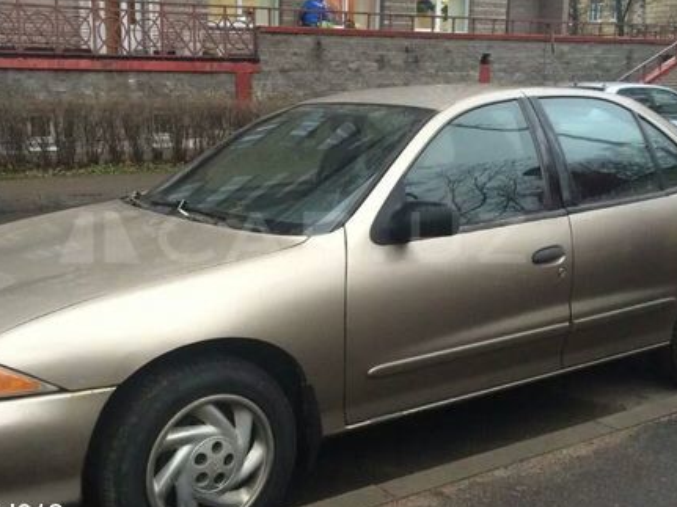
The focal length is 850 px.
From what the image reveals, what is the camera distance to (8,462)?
7.93ft

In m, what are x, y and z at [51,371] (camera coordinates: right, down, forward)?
(-0.85, 0.35, 2.45)

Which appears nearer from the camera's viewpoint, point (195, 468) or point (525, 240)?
point (195, 468)

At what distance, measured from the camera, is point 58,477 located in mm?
2501

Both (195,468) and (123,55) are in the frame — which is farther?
(123,55)

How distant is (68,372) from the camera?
8.11 feet

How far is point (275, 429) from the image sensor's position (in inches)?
115

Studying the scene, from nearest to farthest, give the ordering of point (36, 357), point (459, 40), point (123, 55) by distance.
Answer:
point (36, 357)
point (123, 55)
point (459, 40)

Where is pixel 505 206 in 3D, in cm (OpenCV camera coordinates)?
(70, -20, 361)

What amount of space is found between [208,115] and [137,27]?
18.7ft

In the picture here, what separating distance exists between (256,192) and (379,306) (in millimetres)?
792

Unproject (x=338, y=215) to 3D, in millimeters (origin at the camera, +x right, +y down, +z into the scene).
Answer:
(-1, -140, 3147)

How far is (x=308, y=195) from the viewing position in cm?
334

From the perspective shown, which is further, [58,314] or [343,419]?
[343,419]

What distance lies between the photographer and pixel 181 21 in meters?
17.6

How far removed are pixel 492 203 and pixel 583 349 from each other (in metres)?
0.84

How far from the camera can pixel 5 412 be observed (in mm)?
2398

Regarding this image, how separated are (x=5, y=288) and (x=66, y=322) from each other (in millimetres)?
380

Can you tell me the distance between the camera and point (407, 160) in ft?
11.0

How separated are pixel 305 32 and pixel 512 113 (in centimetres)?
1578

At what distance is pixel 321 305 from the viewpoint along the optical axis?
295cm

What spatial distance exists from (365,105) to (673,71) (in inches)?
961

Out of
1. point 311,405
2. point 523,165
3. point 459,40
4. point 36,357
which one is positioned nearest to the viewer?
point 36,357
